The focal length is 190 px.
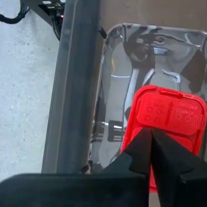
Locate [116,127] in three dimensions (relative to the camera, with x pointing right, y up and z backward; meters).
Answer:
(0.015, -0.027, -0.204)

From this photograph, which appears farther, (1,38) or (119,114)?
(1,38)

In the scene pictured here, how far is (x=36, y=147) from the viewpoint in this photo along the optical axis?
1153 millimetres

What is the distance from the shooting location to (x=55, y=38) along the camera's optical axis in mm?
1149

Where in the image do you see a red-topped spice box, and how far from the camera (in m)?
(169,124), 0.110 m

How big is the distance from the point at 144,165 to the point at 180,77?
153 mm

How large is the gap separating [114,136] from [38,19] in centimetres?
118.2

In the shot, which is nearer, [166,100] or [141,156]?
[141,156]

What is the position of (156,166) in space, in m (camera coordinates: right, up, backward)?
(0.025, -0.030, -0.085)

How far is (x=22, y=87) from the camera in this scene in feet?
3.896

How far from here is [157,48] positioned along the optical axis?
7.74 inches

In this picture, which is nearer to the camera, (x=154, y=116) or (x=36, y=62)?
(x=154, y=116)

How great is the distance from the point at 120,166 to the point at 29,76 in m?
1.213

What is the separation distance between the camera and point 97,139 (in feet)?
0.679

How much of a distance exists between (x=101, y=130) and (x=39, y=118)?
101.7cm

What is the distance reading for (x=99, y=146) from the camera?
206 millimetres

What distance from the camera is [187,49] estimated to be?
0.619ft

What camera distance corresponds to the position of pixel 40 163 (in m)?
1.145
